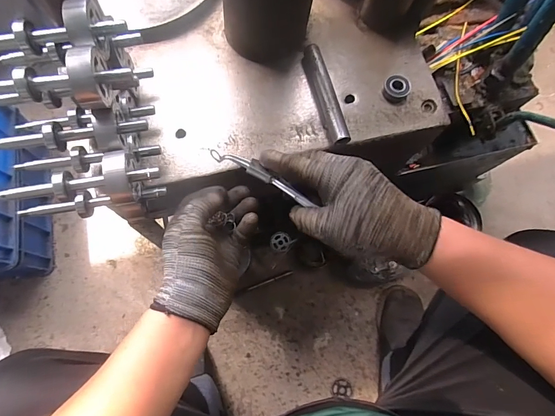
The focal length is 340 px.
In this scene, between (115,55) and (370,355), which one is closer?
(115,55)

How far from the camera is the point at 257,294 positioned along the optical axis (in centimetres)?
83.5

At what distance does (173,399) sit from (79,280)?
0.608m

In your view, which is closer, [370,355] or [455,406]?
[455,406]

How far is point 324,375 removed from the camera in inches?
30.24

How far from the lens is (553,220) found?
2.891ft

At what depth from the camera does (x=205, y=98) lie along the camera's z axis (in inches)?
17.46

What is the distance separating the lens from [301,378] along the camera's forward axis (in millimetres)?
760

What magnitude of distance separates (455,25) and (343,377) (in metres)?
0.733

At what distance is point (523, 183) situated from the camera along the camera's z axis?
36.27 inches

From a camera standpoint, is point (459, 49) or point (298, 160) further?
point (459, 49)

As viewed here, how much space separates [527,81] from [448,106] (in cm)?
12.5

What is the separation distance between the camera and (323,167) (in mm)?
316

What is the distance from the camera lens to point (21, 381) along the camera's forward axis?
11.90 inches

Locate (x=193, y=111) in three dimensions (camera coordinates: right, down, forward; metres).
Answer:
(-0.113, -0.128, 0.436)

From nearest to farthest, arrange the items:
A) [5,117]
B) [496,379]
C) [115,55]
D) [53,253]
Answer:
[115,55], [496,379], [5,117], [53,253]

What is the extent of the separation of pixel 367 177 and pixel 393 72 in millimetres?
232

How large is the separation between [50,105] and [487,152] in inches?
28.77

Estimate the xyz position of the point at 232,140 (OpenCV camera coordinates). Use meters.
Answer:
(-0.059, -0.085, 0.424)

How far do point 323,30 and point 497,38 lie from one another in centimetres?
27.9

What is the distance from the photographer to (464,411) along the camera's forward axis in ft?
1.303

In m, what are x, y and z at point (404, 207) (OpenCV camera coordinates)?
(0.109, 0.000, 0.309)

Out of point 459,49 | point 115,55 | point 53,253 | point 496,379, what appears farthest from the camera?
point 53,253
